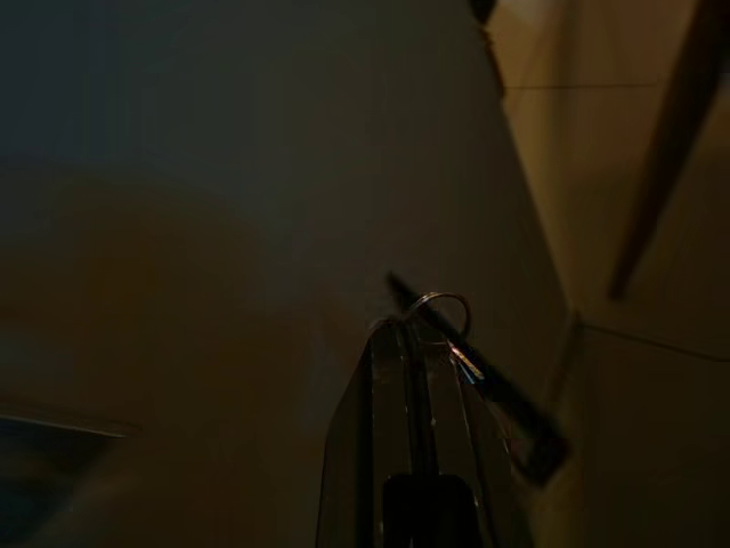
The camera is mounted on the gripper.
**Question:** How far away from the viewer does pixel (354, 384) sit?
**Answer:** 88 mm

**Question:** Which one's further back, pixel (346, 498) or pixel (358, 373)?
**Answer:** Pixel (358, 373)

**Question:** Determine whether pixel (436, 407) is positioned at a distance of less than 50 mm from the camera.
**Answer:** No

